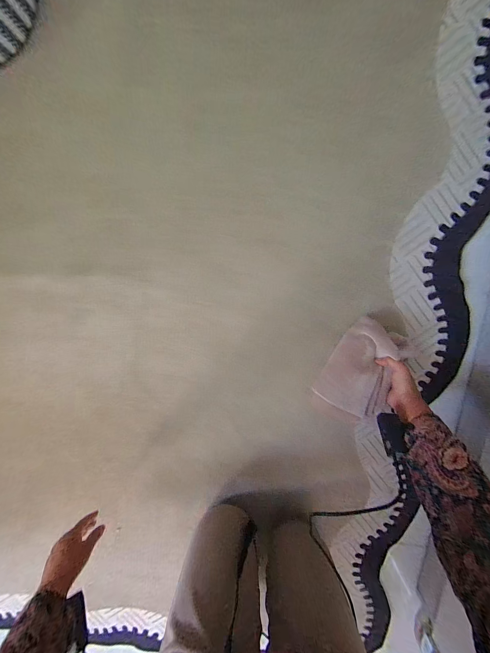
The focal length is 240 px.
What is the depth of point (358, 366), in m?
0.470
